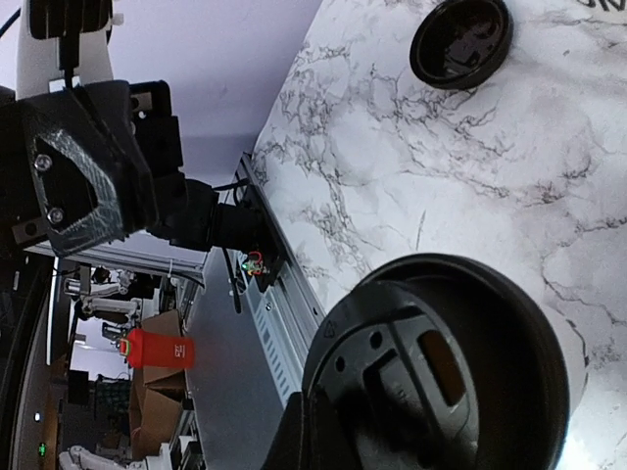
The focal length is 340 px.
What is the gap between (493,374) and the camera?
2.48 inches

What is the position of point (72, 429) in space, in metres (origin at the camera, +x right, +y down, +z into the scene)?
(-2.028, 1.711, 2.100)

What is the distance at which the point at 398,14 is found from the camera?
29.4cm

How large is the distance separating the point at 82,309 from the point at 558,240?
1.400 meters

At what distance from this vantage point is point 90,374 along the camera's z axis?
2.757 m

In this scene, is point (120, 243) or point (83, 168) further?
point (120, 243)

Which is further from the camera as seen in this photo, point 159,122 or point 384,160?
point 384,160

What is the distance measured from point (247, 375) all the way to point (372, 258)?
0.281 m

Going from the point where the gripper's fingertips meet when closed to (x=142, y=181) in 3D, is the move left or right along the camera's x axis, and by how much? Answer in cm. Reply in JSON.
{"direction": "left", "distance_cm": 3.9}

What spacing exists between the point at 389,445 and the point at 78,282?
96.4cm

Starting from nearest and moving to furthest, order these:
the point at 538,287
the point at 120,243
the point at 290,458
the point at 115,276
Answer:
the point at 290,458
the point at 538,287
the point at 120,243
the point at 115,276

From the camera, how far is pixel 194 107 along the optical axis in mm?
565

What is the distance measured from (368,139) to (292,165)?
0.506 ft

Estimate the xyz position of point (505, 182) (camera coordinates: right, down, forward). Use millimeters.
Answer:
(120, -30, 178)

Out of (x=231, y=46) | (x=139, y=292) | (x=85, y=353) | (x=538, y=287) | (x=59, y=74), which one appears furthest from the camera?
(x=85, y=353)

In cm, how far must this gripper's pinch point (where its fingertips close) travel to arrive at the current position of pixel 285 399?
28.4

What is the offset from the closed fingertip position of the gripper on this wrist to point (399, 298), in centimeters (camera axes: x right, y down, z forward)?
(2.3, -3.4, -0.8)

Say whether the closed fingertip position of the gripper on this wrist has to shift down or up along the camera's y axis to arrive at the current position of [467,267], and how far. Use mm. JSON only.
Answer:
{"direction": "up", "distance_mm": 42}

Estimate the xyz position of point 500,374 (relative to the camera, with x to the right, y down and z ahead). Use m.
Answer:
(0.044, 0.032, 0.063)

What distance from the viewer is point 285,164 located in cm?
46.1

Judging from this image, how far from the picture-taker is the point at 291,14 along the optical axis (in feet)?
1.624

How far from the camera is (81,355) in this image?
10.518ft

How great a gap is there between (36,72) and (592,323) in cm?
28.1

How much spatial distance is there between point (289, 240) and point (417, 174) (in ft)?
0.655

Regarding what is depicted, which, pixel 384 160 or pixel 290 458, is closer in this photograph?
pixel 290 458

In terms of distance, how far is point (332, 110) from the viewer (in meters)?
0.375

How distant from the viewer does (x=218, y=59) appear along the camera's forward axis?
0.519 m
